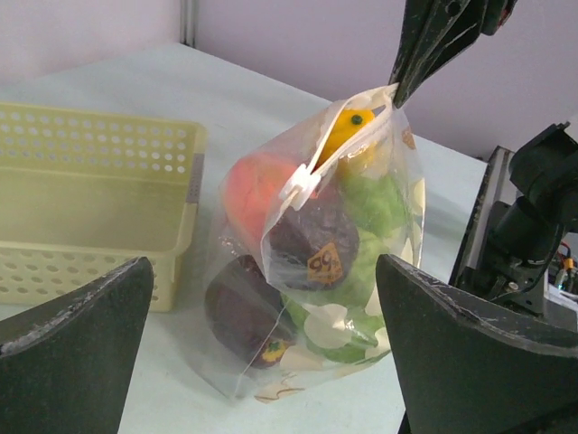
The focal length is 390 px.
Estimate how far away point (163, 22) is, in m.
0.84
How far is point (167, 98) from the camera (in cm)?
66.7
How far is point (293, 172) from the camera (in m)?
0.21
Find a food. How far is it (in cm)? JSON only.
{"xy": [244, 305], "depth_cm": 24.8}
